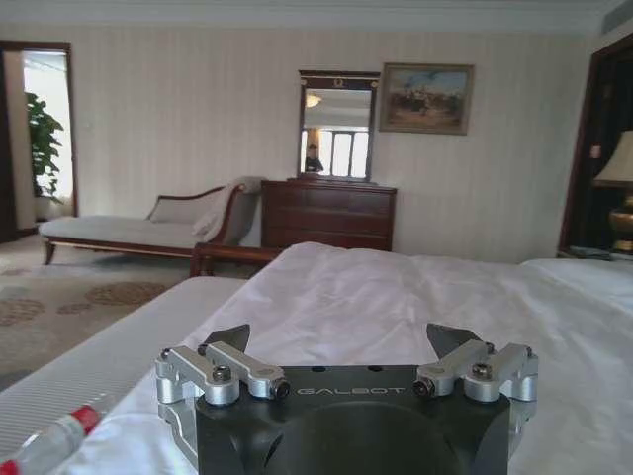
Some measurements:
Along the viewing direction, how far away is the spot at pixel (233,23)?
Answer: The camera is 357.7 cm from the spot at pixel (233,23).
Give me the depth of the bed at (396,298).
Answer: Close to 111.7 cm.
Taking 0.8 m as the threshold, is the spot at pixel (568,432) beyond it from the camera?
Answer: No.
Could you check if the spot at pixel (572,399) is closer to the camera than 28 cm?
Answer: No.
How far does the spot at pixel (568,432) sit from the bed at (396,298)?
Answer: Approximately 57.7 cm.
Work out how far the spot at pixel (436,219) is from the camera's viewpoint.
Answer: Looks like 365.8 cm.
